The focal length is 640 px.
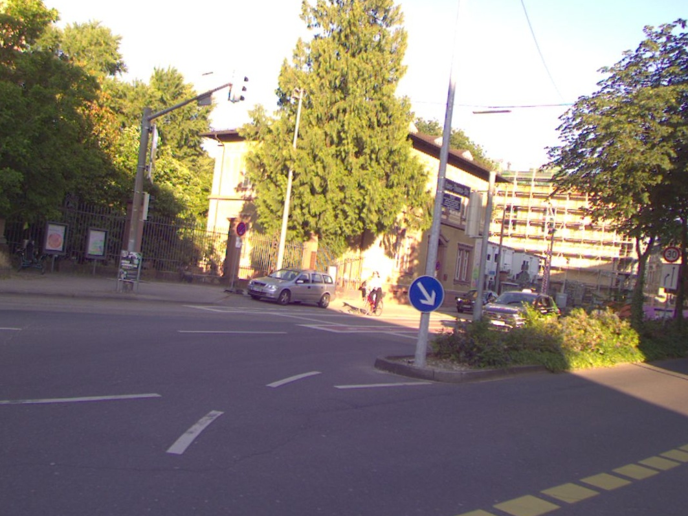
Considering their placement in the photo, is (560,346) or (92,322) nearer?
(92,322)

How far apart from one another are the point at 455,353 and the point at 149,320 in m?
6.46

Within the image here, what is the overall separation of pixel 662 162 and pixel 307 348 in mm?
11833

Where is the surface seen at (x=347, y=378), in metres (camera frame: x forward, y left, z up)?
(9.10, -0.04, -1.65)

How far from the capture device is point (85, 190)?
25386mm

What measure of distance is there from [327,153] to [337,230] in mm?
4760

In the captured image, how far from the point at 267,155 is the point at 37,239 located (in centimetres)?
1255

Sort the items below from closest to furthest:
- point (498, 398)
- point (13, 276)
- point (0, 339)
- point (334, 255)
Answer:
1. point (0, 339)
2. point (498, 398)
3. point (13, 276)
4. point (334, 255)

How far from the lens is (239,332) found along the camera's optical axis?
43.4 ft

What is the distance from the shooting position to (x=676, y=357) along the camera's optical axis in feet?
70.6

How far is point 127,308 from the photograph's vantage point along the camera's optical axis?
54.5 feet

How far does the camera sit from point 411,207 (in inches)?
1366

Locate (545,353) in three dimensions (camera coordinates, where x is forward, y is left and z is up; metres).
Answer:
(13.89, -4.27, -1.95)

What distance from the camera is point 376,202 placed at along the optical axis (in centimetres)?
3291

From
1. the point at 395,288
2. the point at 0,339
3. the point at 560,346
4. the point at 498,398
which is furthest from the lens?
the point at 395,288

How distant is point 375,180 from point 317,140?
388 cm

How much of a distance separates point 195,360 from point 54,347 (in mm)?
1900

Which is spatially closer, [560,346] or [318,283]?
[560,346]

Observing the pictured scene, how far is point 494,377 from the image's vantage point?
11008 mm

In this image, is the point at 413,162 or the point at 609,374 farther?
the point at 413,162

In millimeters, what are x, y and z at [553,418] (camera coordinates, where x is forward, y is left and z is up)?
(8411, -2689, -1994)

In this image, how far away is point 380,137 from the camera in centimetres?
3389

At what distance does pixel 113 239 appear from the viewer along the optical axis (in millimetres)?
26128
